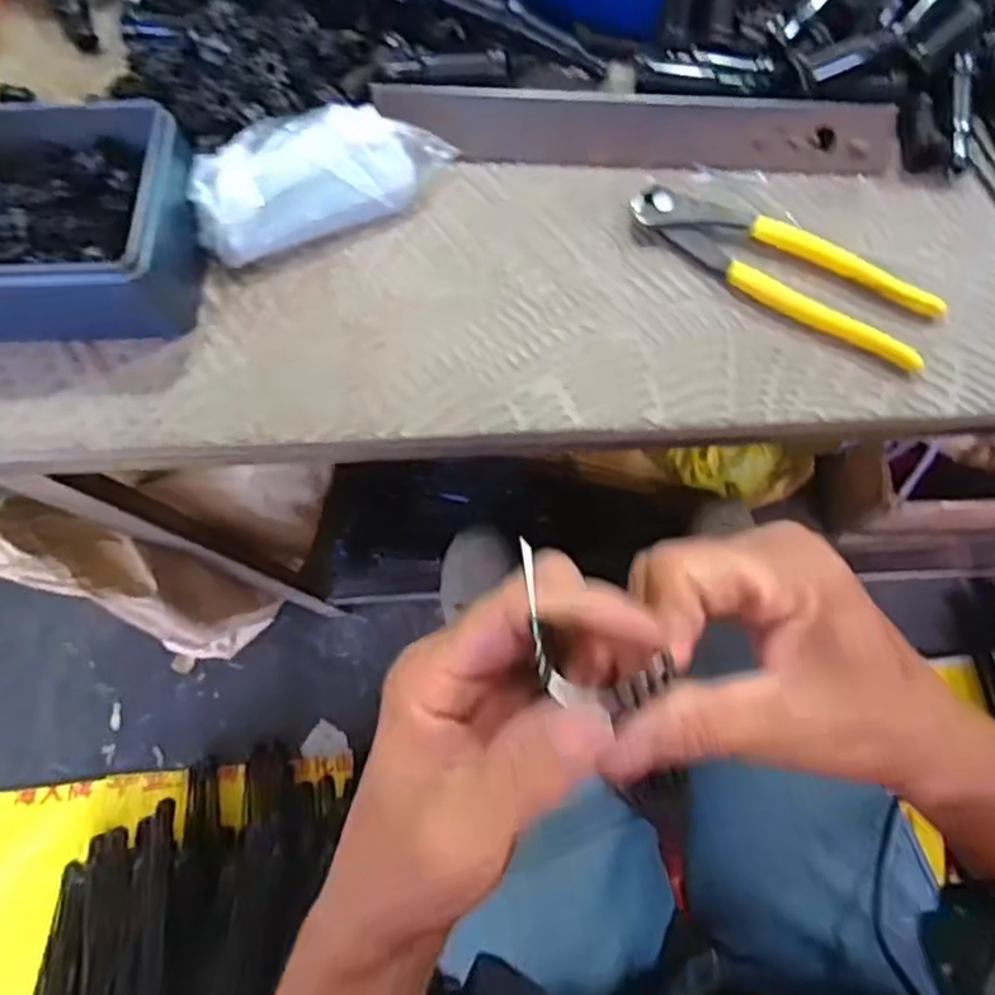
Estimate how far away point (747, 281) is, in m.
0.401
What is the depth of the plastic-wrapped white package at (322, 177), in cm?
40.5
